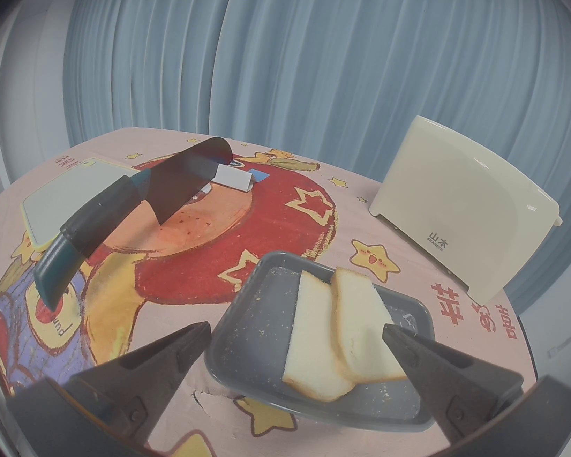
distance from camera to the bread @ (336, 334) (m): 0.096
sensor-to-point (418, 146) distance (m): 0.182
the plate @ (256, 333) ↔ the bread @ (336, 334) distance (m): 0.051
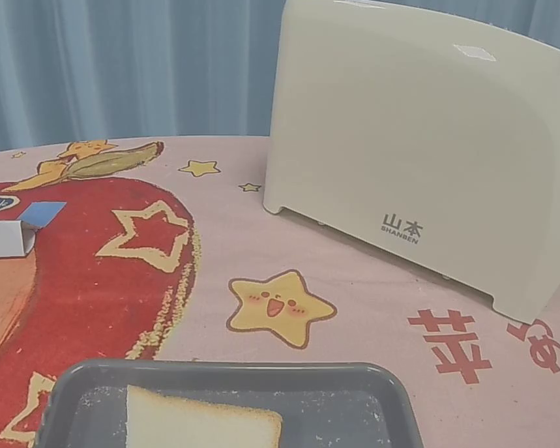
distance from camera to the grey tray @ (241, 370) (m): 0.138
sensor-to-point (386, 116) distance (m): 0.197
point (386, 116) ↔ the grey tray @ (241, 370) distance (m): 0.161
